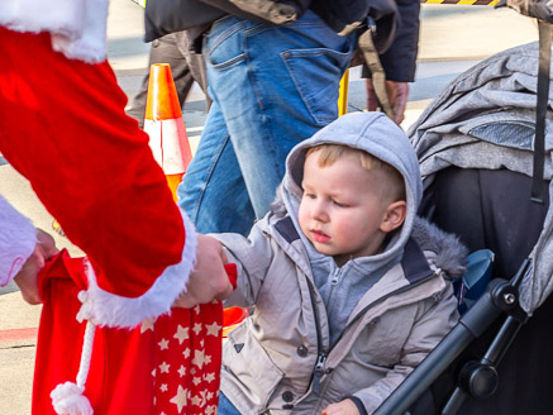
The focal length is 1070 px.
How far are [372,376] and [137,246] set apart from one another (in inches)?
37.4

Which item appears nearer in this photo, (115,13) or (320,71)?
(320,71)

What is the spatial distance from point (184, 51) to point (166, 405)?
136 centimetres

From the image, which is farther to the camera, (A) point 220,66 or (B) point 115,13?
(B) point 115,13

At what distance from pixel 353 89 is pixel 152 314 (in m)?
5.52

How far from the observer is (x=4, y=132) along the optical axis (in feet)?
4.94

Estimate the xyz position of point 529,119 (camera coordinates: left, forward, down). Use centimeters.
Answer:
(-59, 253, -21)

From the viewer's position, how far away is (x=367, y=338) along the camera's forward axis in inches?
98.0

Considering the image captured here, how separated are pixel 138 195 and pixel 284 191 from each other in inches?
39.8

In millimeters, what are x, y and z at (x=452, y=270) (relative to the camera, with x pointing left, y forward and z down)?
(-416, 2570, 148)

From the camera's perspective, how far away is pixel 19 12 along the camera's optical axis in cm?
140

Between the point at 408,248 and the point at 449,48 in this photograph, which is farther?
the point at 449,48

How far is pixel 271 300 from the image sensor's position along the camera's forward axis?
2.49 metres

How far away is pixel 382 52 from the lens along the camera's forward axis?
3091 millimetres

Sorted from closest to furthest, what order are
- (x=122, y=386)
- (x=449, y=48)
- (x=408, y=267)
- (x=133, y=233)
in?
(x=133, y=233) < (x=122, y=386) < (x=408, y=267) < (x=449, y=48)

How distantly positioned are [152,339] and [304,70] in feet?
3.46

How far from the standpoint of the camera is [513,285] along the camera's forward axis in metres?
2.35

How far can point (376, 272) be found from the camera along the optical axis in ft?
8.31

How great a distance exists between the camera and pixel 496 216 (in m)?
2.66

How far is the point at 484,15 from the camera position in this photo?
10110 mm

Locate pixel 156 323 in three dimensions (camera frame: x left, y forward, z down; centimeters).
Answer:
(23, 204, 22)

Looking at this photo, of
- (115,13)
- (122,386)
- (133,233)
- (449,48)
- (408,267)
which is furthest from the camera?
(115,13)

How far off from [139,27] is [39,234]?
7.64m
